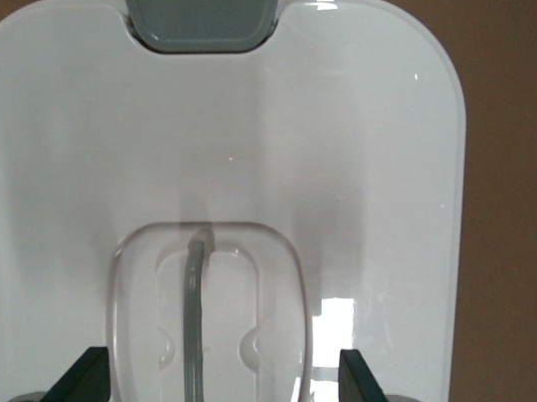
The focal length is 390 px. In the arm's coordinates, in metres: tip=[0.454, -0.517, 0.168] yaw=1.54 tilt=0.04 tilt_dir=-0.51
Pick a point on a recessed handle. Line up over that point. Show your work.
Recessed handle: at (198, 349)
Going straight down, the gripper lands at: (228, 345)
Gap right in the picture ≈ -0.015 m
Gap up in the picture ≈ -0.001 m
Picture right, in the arm's axes = (cos(yaw), sin(yaw)) = (cos(1.54), sin(1.54)) = (0.031, 1.000)
Picture up, in the arm's axes = (-sin(yaw), cos(yaw)) = (-1.000, 0.031)
Move = gap right × picture right + gap up × picture up = -0.015 × (0.031, 1.000) + (-0.001) × (-1.000, 0.031) = (0.001, -0.015) m
Goal = tip + move = (0.454, -0.517) + (0.001, -0.015) = (0.455, -0.532) m
Length of the move = √(0.001² + (-0.015)²) = 0.015 m
Lined up already (within 0.02 m)? 0.015 < 0.02, so yes
